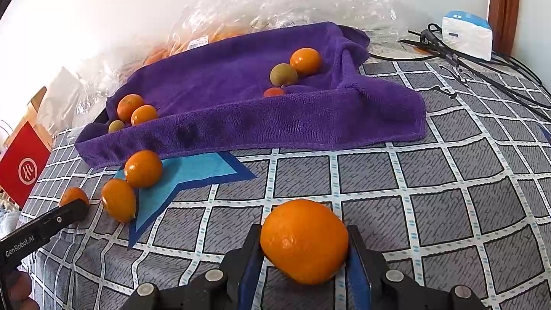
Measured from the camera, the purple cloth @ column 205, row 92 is 25 cm away.
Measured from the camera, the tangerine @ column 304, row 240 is 9 cm away.
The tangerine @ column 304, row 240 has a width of 4 cm.
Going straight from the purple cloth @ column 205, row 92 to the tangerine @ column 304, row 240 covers 24 cm.
